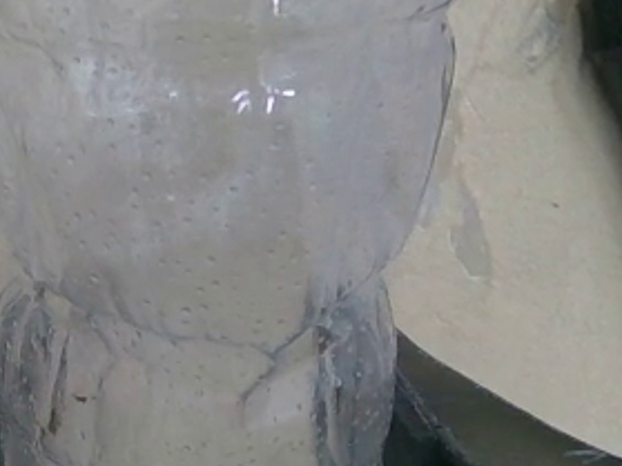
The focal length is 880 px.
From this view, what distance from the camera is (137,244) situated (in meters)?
0.072

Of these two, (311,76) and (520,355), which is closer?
(311,76)

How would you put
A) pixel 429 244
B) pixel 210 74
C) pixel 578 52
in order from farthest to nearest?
pixel 578 52, pixel 429 244, pixel 210 74

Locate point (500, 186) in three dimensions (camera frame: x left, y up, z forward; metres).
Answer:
(-0.063, 0.016, 0.309)

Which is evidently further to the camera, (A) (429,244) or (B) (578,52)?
(B) (578,52)

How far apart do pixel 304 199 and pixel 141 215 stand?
0.013 metres

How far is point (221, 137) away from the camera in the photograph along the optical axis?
6.8 cm

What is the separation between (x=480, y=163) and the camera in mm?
306

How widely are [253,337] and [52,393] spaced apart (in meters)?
0.021

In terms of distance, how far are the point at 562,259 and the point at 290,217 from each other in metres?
0.261

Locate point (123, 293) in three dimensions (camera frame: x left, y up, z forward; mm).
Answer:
(16, -5, 74)

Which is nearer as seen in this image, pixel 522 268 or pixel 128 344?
pixel 128 344

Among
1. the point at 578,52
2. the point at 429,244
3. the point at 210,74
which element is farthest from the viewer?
the point at 578,52

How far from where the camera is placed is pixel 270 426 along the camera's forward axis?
82mm

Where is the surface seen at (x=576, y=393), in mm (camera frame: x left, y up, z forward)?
(-90, -55, 320)

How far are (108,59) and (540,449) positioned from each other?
0.170 feet

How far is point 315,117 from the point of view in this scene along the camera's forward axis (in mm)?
71

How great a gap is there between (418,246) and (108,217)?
230 mm

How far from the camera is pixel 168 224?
0.234 feet

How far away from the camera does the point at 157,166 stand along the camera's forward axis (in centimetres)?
6.9

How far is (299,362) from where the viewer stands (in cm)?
8.0

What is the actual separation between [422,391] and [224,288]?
0.110ft

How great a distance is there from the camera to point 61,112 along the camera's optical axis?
6.9 cm
